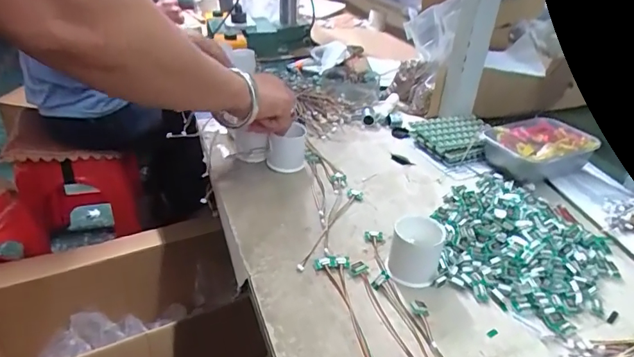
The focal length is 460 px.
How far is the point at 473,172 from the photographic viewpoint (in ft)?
2.105

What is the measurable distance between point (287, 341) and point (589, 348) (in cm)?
26.2

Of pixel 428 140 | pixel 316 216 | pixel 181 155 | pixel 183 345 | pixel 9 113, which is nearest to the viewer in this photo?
pixel 316 216

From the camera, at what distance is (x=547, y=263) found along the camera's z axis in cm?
47.4

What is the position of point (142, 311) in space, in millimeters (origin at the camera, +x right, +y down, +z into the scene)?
(-431, 326, 1127)

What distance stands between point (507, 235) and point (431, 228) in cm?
11.0

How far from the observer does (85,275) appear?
1.024 meters

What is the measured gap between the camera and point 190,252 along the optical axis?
42.68 inches

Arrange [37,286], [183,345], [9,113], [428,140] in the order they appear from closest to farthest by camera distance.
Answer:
[428,140], [183,345], [37,286], [9,113]

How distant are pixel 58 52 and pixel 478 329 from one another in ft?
1.314

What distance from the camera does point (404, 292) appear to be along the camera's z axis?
44.9 cm

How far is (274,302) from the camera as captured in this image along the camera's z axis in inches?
17.15

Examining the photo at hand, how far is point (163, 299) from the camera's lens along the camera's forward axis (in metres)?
1.129

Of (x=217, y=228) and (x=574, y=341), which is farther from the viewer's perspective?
(x=217, y=228)

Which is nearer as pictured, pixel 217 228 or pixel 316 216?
pixel 316 216

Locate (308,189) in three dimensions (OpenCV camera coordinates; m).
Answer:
(-0.011, 0.015, 0.592)

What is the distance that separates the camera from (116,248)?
106.4 cm

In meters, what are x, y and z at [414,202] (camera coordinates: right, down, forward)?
(0.124, 0.030, 0.579)

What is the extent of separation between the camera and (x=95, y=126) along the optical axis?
113.1 centimetres

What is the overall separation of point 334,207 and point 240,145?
15.7 cm

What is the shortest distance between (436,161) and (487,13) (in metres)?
0.231

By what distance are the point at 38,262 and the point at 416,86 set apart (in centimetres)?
89.3

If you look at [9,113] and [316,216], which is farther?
[9,113]
